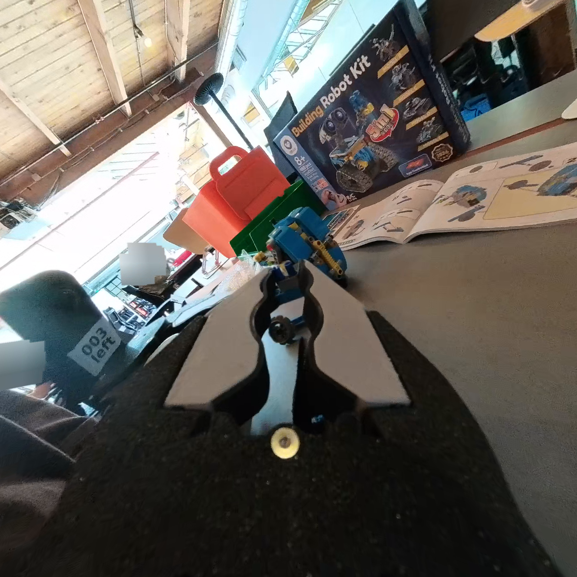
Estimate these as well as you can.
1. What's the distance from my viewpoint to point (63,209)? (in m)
4.400
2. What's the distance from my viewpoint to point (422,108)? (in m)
0.371
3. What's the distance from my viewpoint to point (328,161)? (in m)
0.536
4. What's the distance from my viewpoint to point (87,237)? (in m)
4.945
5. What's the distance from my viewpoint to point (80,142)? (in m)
4.037
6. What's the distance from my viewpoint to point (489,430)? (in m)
0.131
